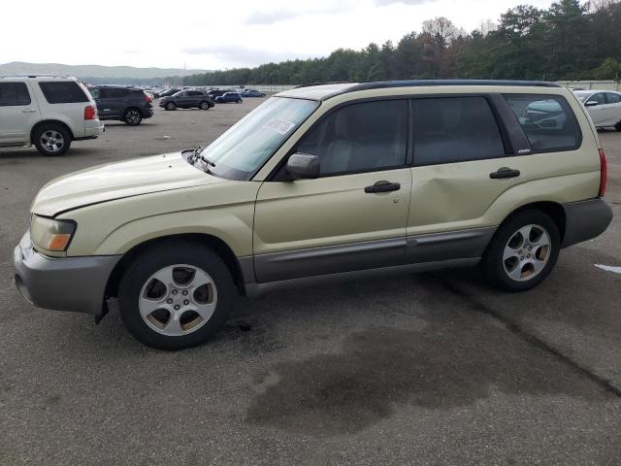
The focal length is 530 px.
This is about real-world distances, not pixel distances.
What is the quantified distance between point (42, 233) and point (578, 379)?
11.3 feet

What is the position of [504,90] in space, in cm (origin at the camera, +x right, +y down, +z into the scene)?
(158, -116, 429)

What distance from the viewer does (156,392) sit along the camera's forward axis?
3068 mm

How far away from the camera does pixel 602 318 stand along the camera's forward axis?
4.05 metres

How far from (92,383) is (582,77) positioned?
70976mm

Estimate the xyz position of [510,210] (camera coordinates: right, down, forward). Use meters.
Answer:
(1.60, -0.18, 4.19)

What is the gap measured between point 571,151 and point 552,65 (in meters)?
72.8

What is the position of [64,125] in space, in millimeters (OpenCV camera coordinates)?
(-5885, -2565, 12578)

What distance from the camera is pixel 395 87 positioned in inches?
156

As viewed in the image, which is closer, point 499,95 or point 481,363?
point 481,363

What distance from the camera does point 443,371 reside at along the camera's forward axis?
10.8 ft

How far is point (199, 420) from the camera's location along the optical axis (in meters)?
2.82

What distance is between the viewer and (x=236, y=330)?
382 centimetres

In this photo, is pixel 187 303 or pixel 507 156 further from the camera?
pixel 507 156

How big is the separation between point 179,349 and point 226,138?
1.79 metres

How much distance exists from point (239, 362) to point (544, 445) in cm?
181

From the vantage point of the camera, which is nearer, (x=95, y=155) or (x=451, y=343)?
(x=451, y=343)

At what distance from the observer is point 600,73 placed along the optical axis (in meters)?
57.9

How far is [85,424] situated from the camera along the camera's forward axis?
2.77m

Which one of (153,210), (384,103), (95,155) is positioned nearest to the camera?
(153,210)

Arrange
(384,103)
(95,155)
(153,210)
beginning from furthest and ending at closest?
(95,155)
(384,103)
(153,210)

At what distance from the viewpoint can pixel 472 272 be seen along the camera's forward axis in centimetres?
500

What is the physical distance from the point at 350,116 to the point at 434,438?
2227 mm
